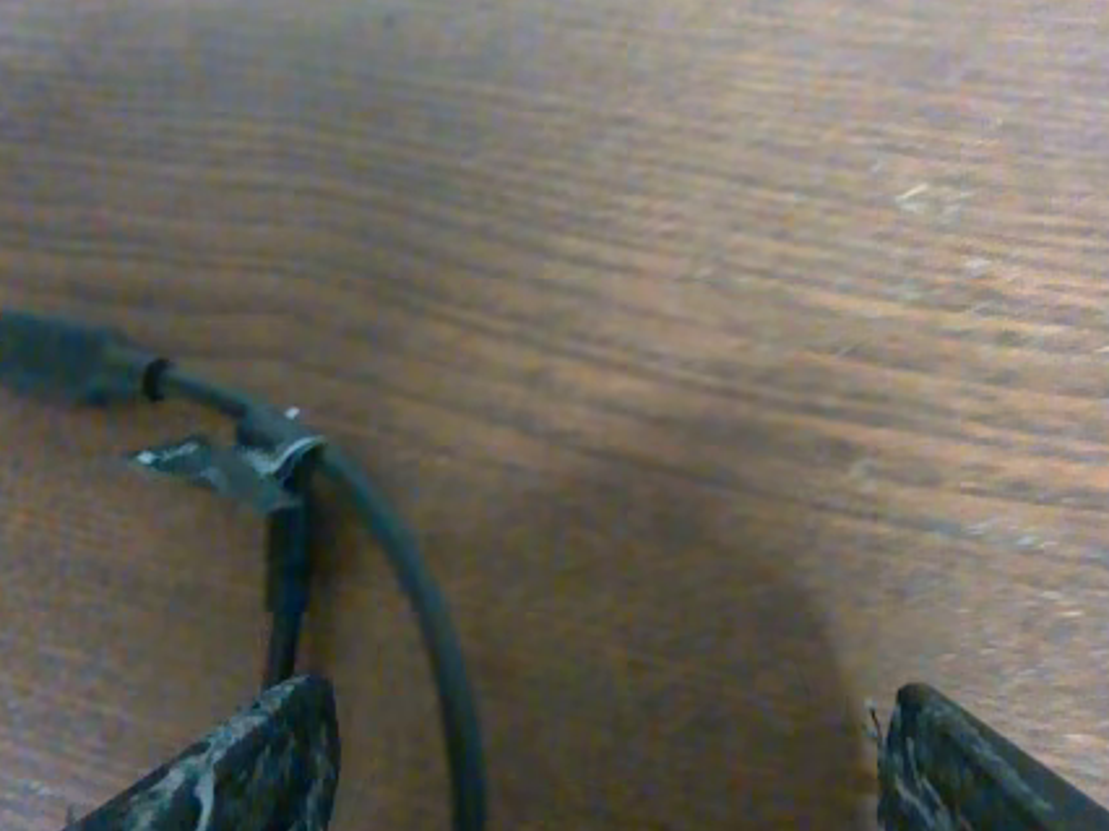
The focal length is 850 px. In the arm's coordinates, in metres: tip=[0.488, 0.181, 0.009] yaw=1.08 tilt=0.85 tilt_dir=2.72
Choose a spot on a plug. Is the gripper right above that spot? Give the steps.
Plug: at (58, 360)
Spot straight below the gripper: (629, 734)
Gap right in the image ≈ -0.095 m
Gap up in the image ≈ 0.057 m
Image right, in the arm's axes = (cos(yaw), sin(yaw)) = (cos(1.08), sin(1.08)) = (0.471, 0.882)
Image up, in the arm's axes = (-sin(yaw), cos(yaw)) = (-0.882, 0.471)
Move = gap right × image right + gap up × image up = -0.095 × (0.471, 0.882) + 0.057 × (-0.882, 0.471) = (-0.095, -0.057) m
Target = tip + move = (0.488, 0.181) + (-0.095, -0.057) = (0.393, 0.124) m
Distance to move = √((-0.095)² + (-0.057)²) = 0.111 m
Lined up (within 0.02 m)? 0.111 ≥ 0.02, so no
